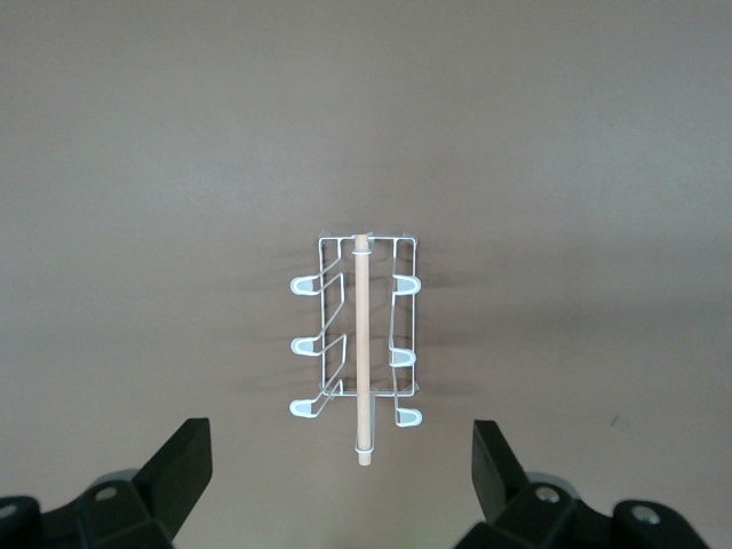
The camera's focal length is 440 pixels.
Q: Distance between point column 124, row 460 and the rack at column 305, row 407 please
a: 69cm
b: 39cm
c: 22cm
A: b
Q: How far back from the lens is the rack at column 305, row 407?
a: 12cm
b: 49cm
c: 20cm
d: 31cm
A: b
Q: distance camera point column 336, row 296
a: 33cm
b: 63cm
c: 17cm
d: 120cm
A: b
Q: Of point column 603, row 519 and point column 598, row 263, which lies nearer to the camera?
a: point column 603, row 519
b: point column 598, row 263
A: a
Q: So how far away from us is point column 492, row 257 in this picture?
a: 62cm
b: 40cm
c: 94cm
A: a
